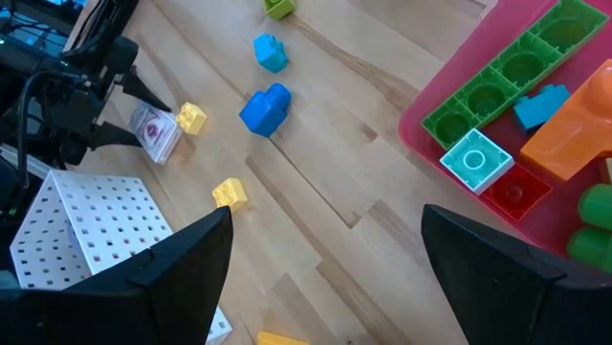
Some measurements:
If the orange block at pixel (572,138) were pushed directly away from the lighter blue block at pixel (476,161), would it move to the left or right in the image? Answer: Right.
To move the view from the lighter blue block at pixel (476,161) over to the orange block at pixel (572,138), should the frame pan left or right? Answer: Right.
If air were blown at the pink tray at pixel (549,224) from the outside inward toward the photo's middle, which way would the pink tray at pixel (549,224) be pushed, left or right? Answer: Left.
